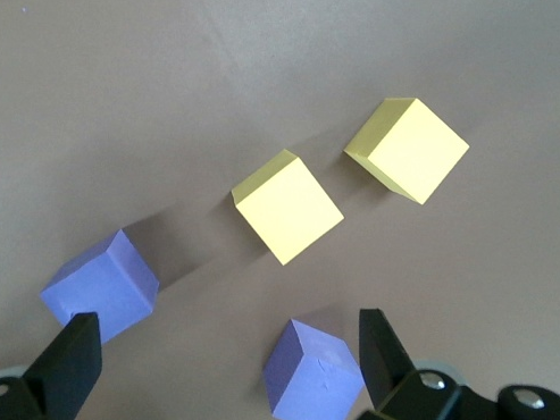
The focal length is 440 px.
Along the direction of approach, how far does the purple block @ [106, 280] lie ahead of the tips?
16.0 centimetres.
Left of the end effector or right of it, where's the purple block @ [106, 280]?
Left.
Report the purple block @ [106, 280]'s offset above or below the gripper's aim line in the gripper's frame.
Down 5.1 centimetres.
